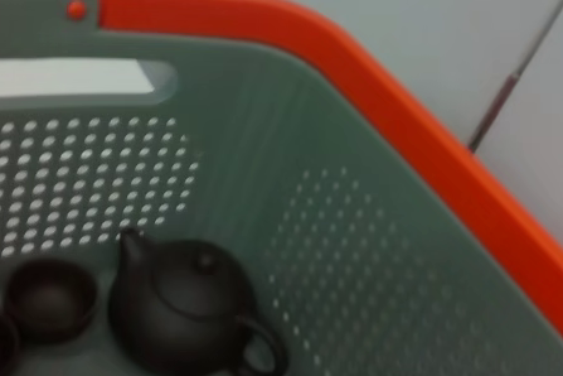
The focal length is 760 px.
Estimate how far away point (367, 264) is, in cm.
38.6
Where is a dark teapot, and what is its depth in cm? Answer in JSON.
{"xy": [183, 308], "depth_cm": 40.6}
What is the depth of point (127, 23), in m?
0.359
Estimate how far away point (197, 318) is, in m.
0.406
